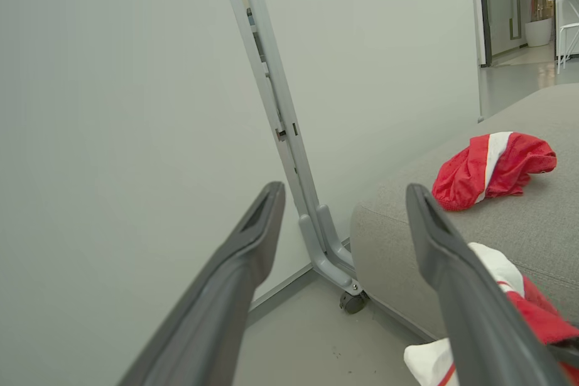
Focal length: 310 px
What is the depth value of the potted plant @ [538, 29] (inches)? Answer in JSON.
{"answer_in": 170.7}

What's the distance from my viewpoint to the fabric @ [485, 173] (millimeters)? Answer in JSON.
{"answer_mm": 499}

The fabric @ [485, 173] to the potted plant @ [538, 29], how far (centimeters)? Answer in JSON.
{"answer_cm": 513.5}

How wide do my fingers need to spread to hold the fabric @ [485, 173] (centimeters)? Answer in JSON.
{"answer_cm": 11.1}

